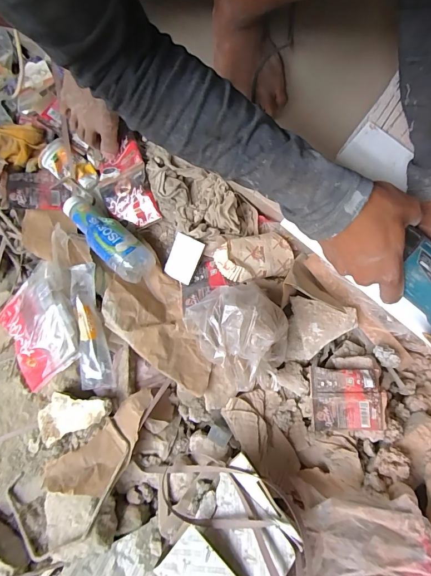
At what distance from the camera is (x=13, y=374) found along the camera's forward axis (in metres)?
0.57

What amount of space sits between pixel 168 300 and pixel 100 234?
151 millimetres

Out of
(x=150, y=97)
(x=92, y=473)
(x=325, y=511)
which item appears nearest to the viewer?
(x=150, y=97)

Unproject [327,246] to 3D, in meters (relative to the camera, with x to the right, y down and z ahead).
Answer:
(0.117, -0.044, 0.343)

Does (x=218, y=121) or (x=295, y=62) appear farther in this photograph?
(x=295, y=62)

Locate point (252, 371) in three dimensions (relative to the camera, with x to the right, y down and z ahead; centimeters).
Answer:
(5.3, 11.4, 48.0)

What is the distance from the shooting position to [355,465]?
477 mm

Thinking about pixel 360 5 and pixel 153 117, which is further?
pixel 360 5

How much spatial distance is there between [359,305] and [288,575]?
1.195 feet

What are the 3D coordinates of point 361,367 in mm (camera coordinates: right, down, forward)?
(228, 121, 524)

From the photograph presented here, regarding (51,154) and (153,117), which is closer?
(153,117)

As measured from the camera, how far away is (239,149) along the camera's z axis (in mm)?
296

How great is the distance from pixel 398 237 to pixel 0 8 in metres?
0.36

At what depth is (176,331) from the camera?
532 mm

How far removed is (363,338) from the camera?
0.57 m

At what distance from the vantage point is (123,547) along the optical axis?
18.26 inches

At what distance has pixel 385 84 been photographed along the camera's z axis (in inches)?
19.04

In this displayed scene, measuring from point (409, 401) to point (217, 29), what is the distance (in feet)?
2.10

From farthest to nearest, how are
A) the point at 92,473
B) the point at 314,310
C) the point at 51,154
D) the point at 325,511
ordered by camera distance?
1. the point at 51,154
2. the point at 314,310
3. the point at 92,473
4. the point at 325,511

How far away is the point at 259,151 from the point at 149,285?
33.5 cm

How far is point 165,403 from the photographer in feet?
1.75

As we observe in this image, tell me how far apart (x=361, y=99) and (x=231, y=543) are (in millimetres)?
631

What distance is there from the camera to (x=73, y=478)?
1.568 feet
